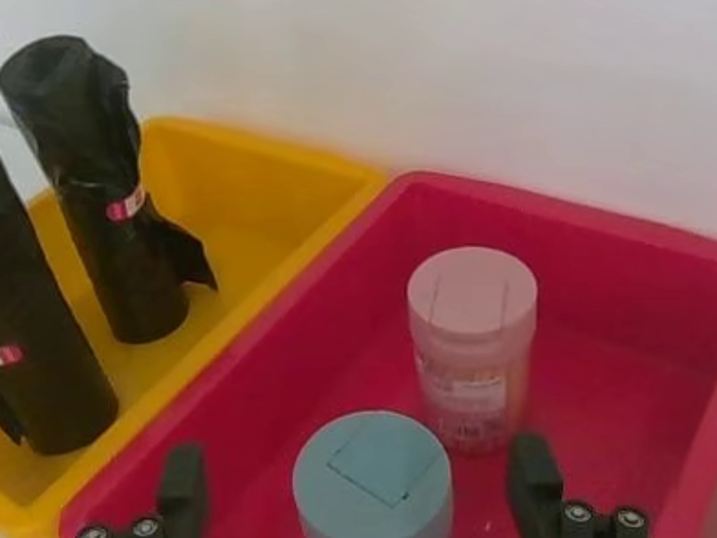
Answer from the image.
width of the pink-lidded jar seen at (x=472, y=295) (cm):
4.3
the pink-lidded jar seen at (x=472, y=295) maximum length (cm):
8.9
